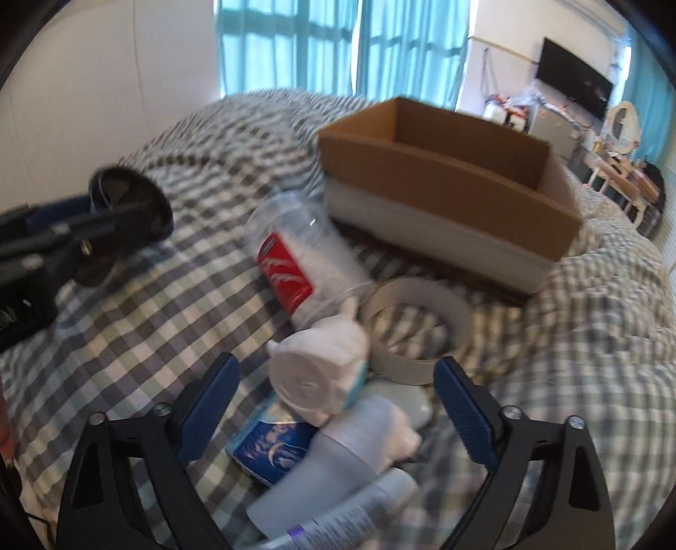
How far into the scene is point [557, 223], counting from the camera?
129 mm
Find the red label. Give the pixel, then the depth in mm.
[284, 273], 161 mm
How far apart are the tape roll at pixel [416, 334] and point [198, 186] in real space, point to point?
223 mm
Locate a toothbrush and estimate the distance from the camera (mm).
I don't see any toothbrush in this image.
